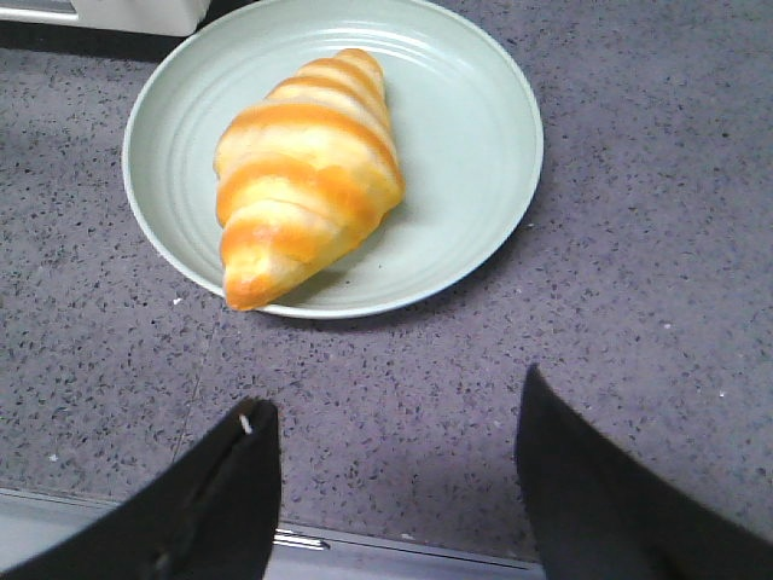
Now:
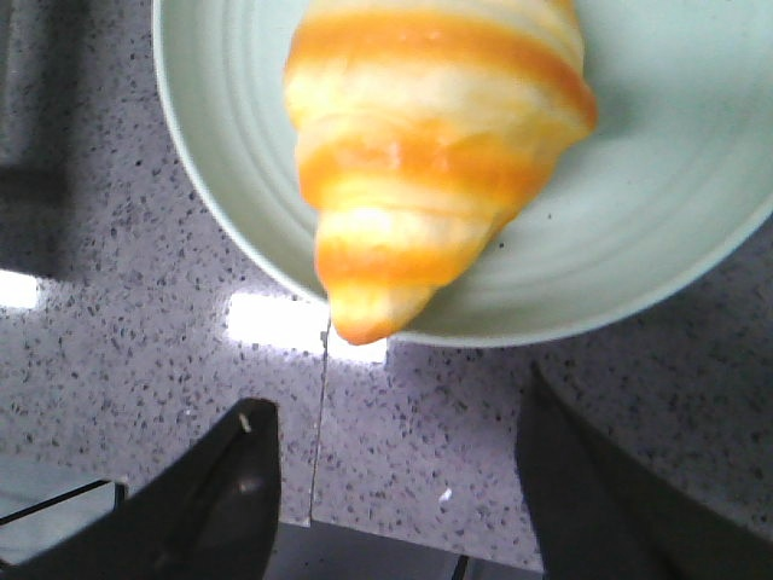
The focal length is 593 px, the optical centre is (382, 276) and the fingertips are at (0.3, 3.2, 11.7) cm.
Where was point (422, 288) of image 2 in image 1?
[292, 259]
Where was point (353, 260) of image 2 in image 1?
[248, 231]
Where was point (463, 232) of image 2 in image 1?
[322, 225]
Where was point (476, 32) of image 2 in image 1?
[337, 115]
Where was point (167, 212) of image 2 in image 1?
[93, 256]
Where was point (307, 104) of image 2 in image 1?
[231, 151]
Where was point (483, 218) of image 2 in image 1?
[335, 223]
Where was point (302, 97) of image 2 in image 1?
[229, 148]
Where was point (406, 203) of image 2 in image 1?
[289, 200]
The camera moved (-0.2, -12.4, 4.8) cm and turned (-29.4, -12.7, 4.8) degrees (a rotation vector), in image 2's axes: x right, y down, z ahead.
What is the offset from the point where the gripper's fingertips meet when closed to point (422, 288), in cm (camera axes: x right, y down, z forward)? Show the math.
In image 1: (292, 259)
Lens distortion: small
Corrected for the turn = (292, 259) rotated by (29.4, 12.7, -4.8) degrees = (408, -76)
Shift in y = -76 - 288 = -364 px
Pixels from centre = -76 - 276 = -352 px
Depth = (focal length · move down - pixels from centre · move ahead) / shift = (593 · (-12.4) - (-352) · 4.8) / (-364) = (-7353.2 - (-1689.6)) / (-364) = -5663.6 / (-364) = 15.6 cm
Right of the camera = (x - centre x) · depth / focal length = (422 - 382) · 15.6 / 593 = 1.1 cm
Down from the camera = (y - centre y) · depth / focal length = (288 - 276) · 15.6 / 593 = 0.3 cm
From the fingertips = (right, down, depth) - fingertips = (1.1, 0.3, 15.6) - (0.3, 3.2, 11.7) = (0.8, -2.9, 3.9) cm
Between the fingers? no
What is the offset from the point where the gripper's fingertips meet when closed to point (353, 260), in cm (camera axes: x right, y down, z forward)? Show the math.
In image 1: (248, 231)
Lens distortion: small
Corrected for the turn = (248, 231) rotated by (29.4, 12.7, -4.8) degrees = (354, -105)
Shift in y = -105 - 260 = -365 px
Pixels from centre = -105 - 276 = -381 px
Depth = (focal length · move down - pixels from centre · move ahead) / shift = (593 · (-12.4) - (-381) · 4.8) / (-365) = (-7353.2 - (-1828.8)) / (-365) = -5524.4 / (-365) = 15.1 cm
Right of the camera = (x - centre x) · depth / focal length = (353 - 382) · 15.1 / 593 = -0.7 cm
Down from the camera = (y - centre y) · depth / focal length = (260 - 276) · 15.1 / 593 = -0.4 cm
From the fingertips = (right, down, depth) - fingertips = (-0.7, -0.4, 15.1) - (0.3, 3.2, 11.7) = (-1.0, -3.6, 3.4) cm
Between the fingers? no
